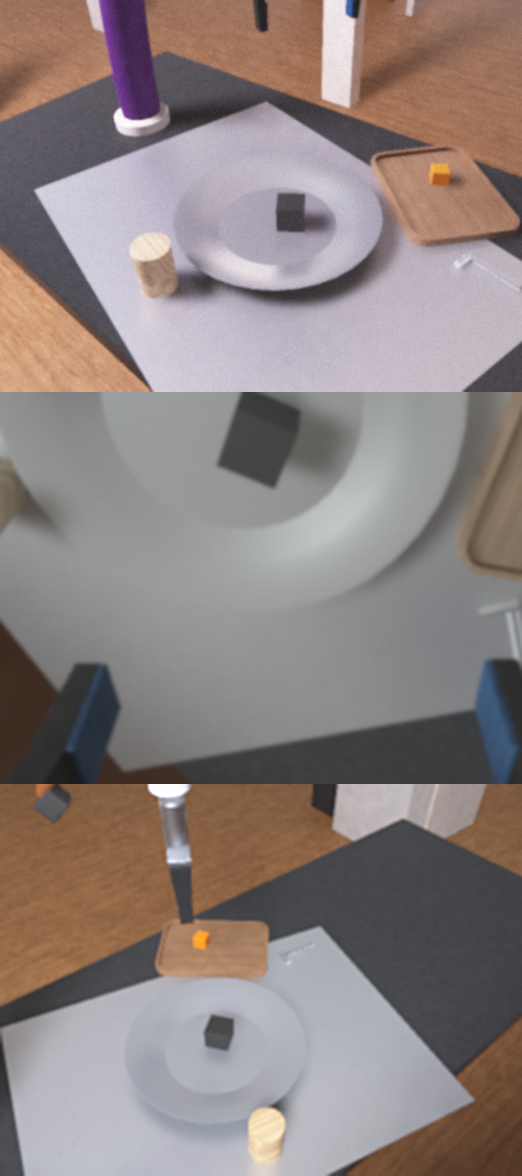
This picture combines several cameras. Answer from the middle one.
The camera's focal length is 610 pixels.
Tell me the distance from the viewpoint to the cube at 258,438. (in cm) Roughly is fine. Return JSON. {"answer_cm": 34}
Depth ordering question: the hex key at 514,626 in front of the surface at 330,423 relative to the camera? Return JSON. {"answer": false}
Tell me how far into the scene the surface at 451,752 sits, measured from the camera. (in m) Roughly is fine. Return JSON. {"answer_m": 0.52}
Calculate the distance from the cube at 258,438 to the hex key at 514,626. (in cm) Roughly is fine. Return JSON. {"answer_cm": 23}
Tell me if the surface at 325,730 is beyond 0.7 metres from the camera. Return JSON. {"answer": false}
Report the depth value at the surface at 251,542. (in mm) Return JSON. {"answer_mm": 410}
